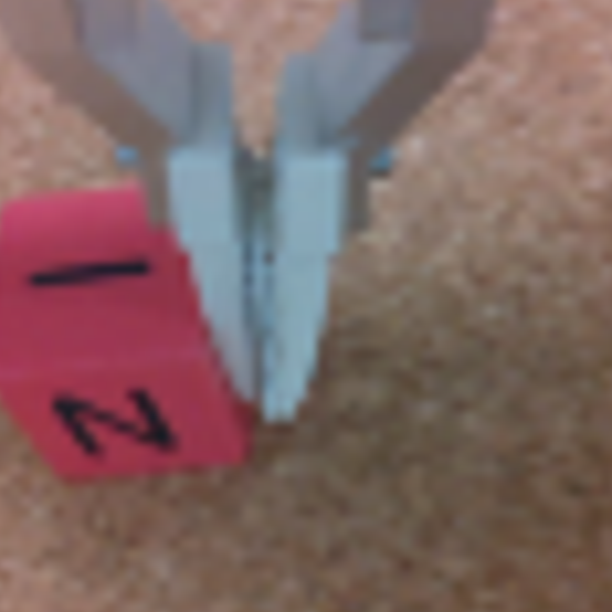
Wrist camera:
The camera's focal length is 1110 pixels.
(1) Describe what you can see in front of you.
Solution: My two pale gripper fingers reach down from the top of the view with their tips close together. To their left is a pinkish-red block with black marks on two of its faces. It rests on a speckled brown surface, which is otherwise empty in view.
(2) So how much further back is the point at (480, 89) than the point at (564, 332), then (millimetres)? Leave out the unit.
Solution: 35
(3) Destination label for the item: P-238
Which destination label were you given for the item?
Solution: The destination label I was given is P-238.
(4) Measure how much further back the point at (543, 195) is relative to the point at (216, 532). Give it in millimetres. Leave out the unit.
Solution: 31
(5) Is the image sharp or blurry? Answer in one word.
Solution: Blurry
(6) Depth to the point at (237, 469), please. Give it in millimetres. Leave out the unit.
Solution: 191
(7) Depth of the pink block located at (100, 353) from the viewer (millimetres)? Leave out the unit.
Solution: 229
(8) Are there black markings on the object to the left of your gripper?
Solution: Yes, there are black markings on it.
